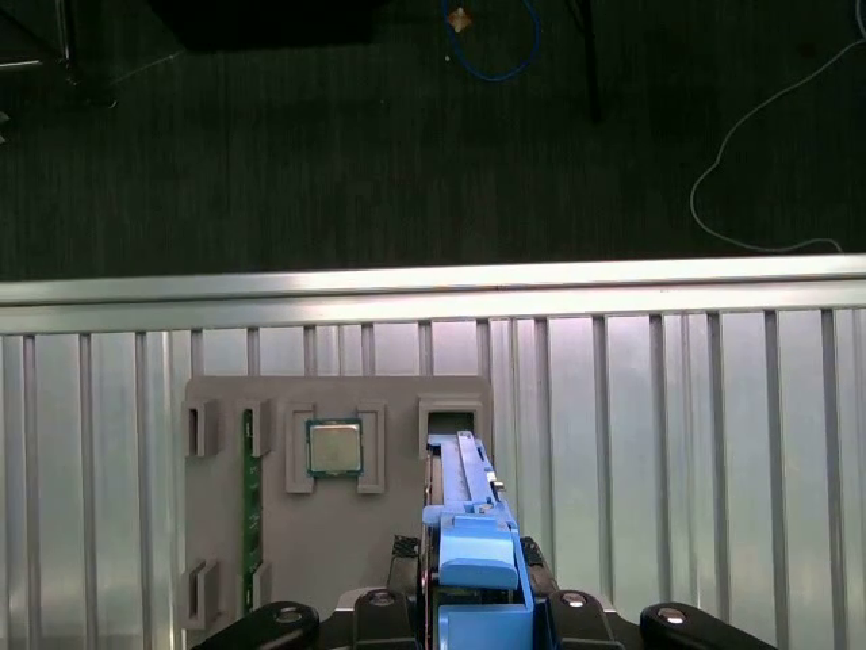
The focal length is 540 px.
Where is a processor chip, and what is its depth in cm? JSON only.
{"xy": [332, 447], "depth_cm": 34.7}
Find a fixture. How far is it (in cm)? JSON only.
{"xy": [337, 542], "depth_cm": 35.7}
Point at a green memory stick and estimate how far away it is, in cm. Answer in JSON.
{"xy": [248, 493], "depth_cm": 34.0}
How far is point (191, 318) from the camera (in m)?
0.369
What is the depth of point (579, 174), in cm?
119.2
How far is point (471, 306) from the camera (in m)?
0.369
